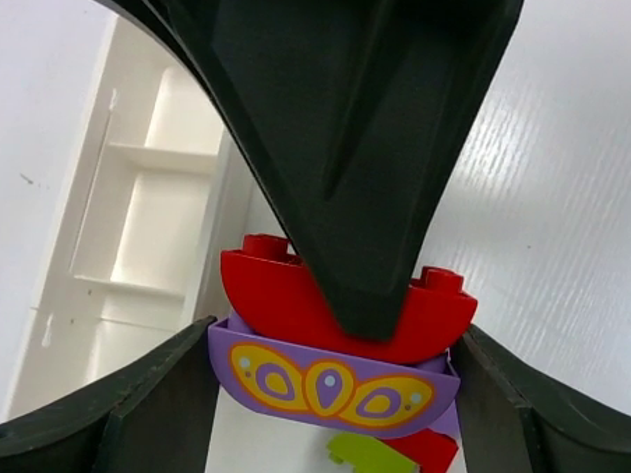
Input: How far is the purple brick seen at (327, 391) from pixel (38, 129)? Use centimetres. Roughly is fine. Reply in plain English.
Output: Pixel (38, 129) lies at a distance from the purple brick seen at (327, 391) of about 38 cm.
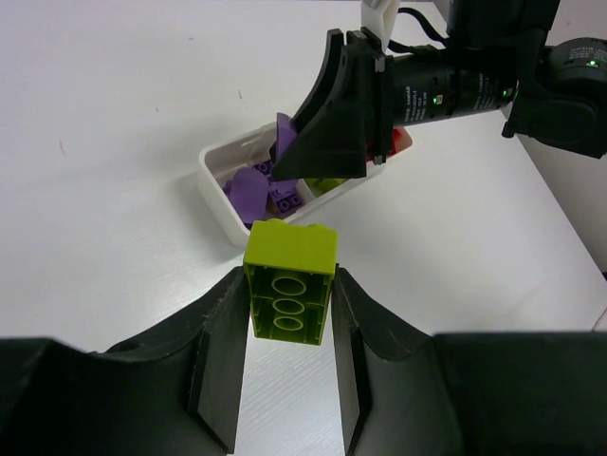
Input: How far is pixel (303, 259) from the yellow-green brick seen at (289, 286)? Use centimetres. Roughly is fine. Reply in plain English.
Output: The yellow-green brick seen at (289, 286) lies at a distance from pixel (303, 259) of about 2 cm.
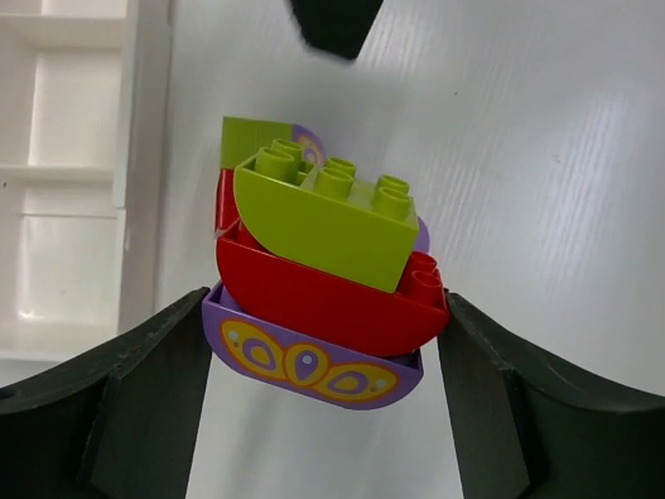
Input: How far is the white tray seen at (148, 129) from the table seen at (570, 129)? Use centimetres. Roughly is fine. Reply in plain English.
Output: The table seen at (570, 129) lies at a distance from the white tray seen at (148, 129) of about 26 cm.
